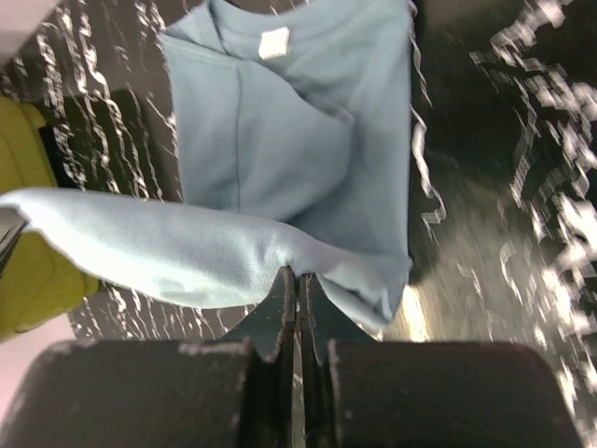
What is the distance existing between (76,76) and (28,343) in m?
0.539

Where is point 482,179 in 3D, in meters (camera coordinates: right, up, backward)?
(0.122, 0.033, -0.247)

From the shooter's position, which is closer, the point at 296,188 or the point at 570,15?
the point at 570,15

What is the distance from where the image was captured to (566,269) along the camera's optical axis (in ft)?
0.766

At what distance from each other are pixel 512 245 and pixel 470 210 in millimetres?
36

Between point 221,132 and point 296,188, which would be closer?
point 296,188

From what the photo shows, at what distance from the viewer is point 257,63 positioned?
31.5 centimetres

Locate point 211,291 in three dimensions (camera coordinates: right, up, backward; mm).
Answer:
(-46, -32, -184)

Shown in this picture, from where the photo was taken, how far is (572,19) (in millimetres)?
200

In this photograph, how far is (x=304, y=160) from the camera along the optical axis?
0.305m

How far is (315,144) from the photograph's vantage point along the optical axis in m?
0.297

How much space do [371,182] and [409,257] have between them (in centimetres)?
6.7

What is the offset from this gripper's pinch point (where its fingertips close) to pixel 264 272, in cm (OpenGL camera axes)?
(-1.5, 0.0, -1.4)

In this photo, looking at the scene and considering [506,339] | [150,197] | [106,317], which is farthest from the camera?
[106,317]

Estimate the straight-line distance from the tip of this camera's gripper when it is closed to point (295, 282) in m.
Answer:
0.021

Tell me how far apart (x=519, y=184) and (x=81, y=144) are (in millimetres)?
549

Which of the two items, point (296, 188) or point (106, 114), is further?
point (106, 114)

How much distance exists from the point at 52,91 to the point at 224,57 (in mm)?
354

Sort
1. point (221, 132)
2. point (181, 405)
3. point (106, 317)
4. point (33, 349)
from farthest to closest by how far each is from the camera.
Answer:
point (33, 349)
point (106, 317)
point (221, 132)
point (181, 405)

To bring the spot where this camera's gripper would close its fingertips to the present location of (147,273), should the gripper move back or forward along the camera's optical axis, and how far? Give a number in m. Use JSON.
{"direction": "forward", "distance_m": 0.048}

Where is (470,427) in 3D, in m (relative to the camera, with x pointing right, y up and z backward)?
(0.014, -0.016, -0.029)

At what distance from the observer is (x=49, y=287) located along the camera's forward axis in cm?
53.9

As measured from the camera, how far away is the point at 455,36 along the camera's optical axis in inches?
9.14

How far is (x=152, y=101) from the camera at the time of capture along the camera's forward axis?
1.349ft

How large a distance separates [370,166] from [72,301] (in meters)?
0.542

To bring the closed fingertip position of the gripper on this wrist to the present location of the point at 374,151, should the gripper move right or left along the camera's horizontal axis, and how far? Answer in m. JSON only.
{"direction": "right", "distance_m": 0.057}

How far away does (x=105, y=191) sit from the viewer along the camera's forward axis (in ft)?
1.705
